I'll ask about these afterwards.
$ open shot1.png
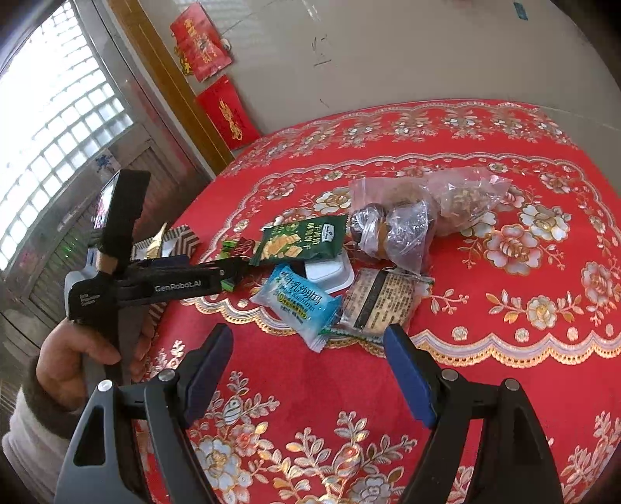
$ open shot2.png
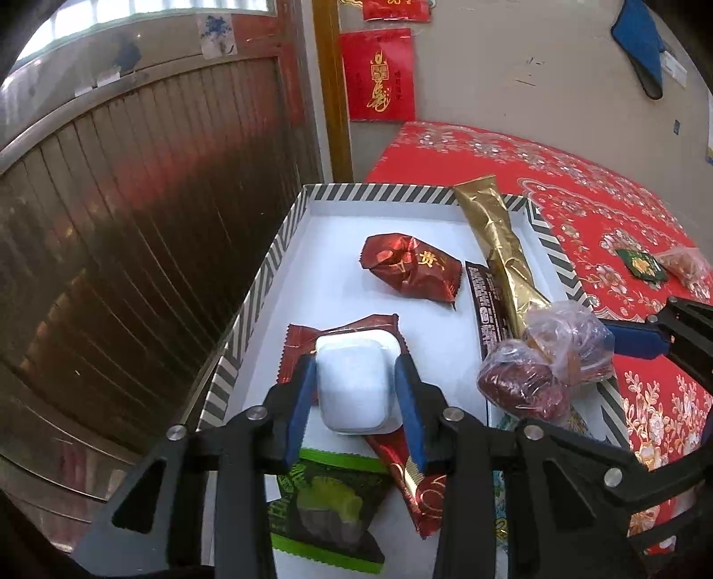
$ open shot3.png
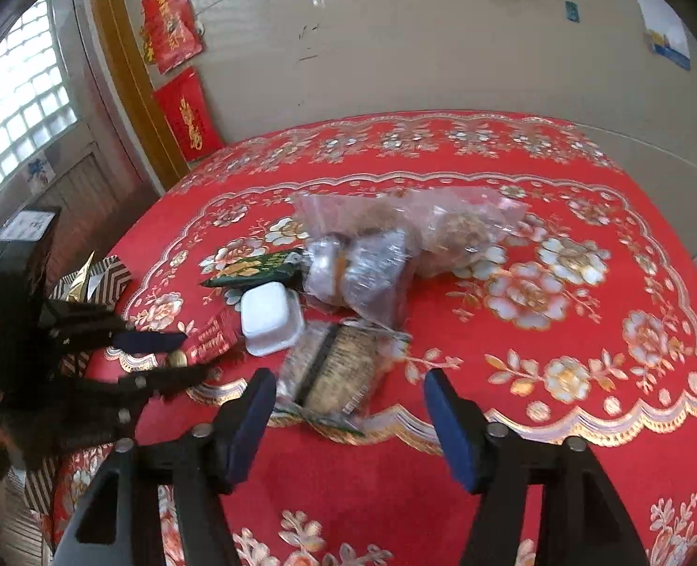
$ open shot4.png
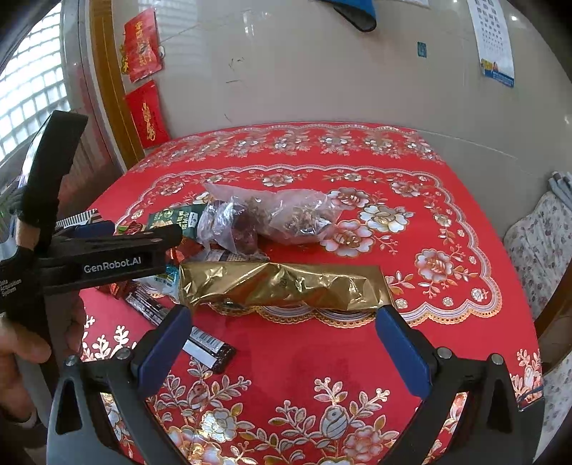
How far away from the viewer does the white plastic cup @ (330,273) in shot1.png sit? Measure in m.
0.200 m
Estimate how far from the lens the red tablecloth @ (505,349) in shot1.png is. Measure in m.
0.113 m
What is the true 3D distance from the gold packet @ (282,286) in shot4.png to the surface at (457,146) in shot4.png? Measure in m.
0.756 m
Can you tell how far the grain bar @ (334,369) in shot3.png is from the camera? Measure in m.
0.138 m
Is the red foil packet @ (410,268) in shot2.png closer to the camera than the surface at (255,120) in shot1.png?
yep
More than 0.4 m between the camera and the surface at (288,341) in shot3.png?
nope
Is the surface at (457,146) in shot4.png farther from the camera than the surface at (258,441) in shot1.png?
yep
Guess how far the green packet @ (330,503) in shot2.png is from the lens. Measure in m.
0.087 m
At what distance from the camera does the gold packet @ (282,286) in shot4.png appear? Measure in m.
0.156 m
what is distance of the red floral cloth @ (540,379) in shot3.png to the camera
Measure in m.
0.127 m
